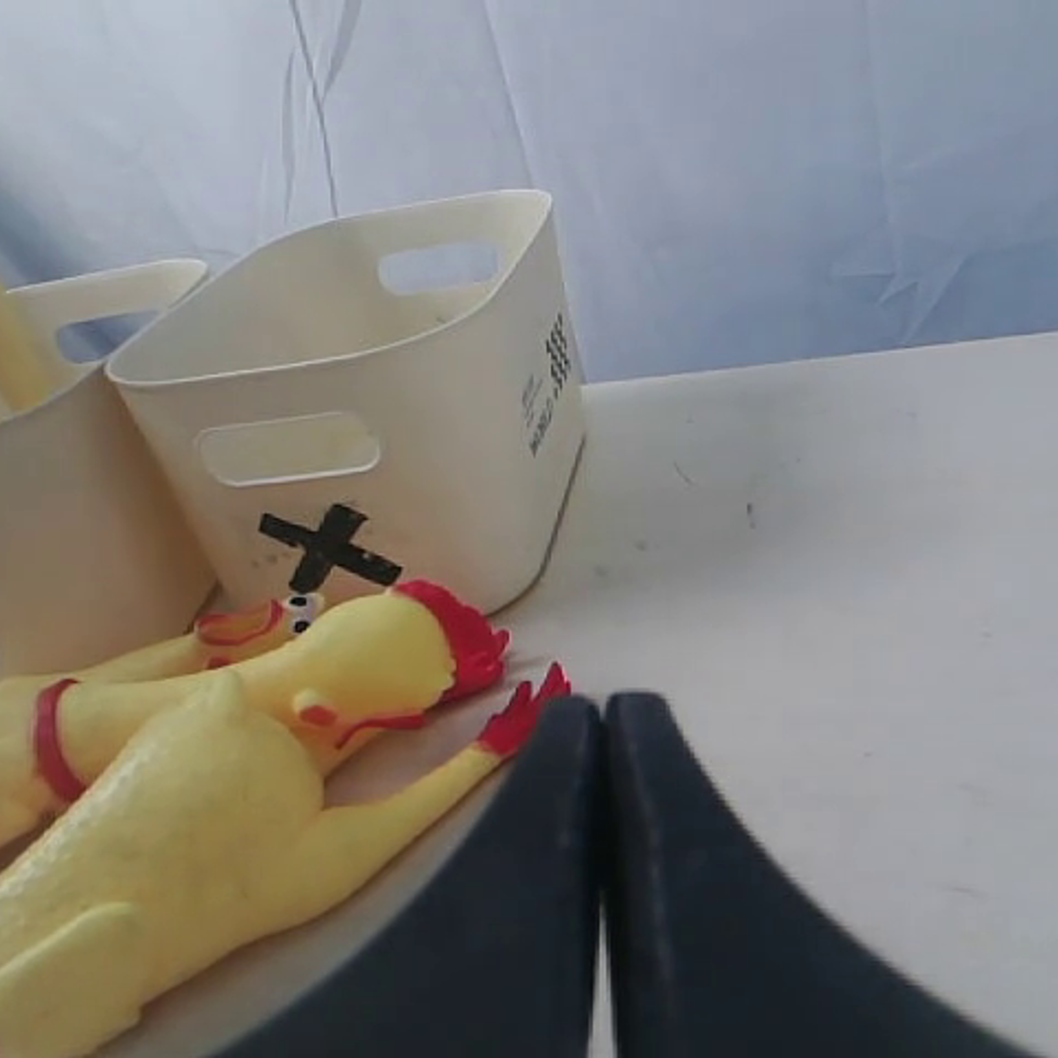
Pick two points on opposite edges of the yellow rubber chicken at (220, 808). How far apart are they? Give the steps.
Actual size ~ 8.1 cm
Opposite edges: (153, 722), (307, 920)
Size in the image = sqrt((307 - 153)**2 + (920 - 722)**2) = 251 px
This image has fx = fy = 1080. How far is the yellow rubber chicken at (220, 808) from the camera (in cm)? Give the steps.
Depth = focal length * actual size / size in the image = 1080 * 8.1 / 251 = 34.9 cm
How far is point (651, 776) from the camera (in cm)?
9.5
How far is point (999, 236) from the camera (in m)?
0.741
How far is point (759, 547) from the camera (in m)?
0.505
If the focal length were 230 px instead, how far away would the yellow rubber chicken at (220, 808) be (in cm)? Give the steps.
Depth = focal length * actual size / size in the image = 230 * 8.1 / 251 = 7.4 cm
